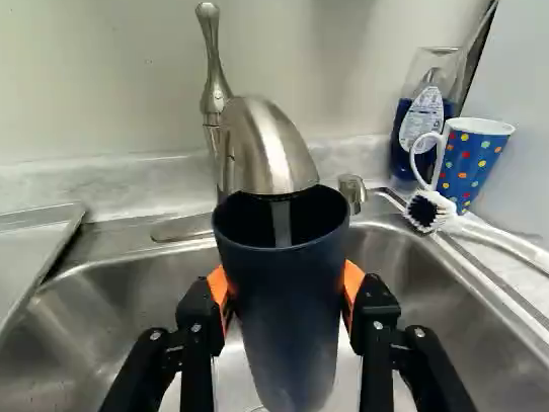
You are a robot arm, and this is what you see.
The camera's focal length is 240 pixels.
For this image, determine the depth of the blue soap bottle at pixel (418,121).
404 millimetres.
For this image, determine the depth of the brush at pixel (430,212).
346 millimetres.
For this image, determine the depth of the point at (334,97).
438 millimetres.
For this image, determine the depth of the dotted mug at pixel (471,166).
346 millimetres.
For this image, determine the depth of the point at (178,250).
357 millimetres.
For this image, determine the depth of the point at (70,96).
367 millimetres.
